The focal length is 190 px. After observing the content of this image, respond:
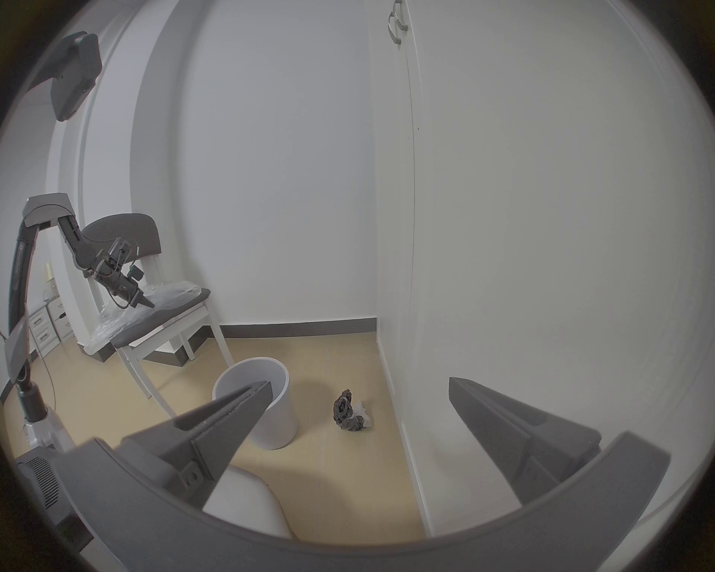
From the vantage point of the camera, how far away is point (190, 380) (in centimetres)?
70.3

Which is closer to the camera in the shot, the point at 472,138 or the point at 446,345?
the point at 472,138

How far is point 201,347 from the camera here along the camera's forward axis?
952 millimetres

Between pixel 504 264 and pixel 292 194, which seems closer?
pixel 504 264

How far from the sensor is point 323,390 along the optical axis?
72.0 cm

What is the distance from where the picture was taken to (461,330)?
198 millimetres

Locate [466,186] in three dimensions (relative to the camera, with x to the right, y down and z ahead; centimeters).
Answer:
(11.1, -10.2, 16.3)

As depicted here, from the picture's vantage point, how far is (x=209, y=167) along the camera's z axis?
0.71m

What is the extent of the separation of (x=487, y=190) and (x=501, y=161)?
0.03 m

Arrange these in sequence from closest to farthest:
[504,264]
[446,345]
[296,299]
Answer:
[504,264] < [446,345] < [296,299]

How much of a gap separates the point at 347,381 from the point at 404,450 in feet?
1.21

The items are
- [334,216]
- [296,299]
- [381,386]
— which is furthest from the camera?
[296,299]

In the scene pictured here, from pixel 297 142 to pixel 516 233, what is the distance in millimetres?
945

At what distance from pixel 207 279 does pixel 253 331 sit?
406 mm

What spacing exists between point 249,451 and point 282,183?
1.06m

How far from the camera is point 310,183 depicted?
0.80 m

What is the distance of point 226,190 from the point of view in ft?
2.51

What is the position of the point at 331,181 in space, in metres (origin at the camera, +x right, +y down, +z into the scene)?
(-0.110, -0.479, 0.802)

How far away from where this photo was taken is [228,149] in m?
0.69

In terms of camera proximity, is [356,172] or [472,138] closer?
[472,138]

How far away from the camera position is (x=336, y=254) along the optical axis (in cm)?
92.8

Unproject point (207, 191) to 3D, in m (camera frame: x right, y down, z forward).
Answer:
(-0.749, -0.484, 0.752)

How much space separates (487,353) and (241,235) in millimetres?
1037
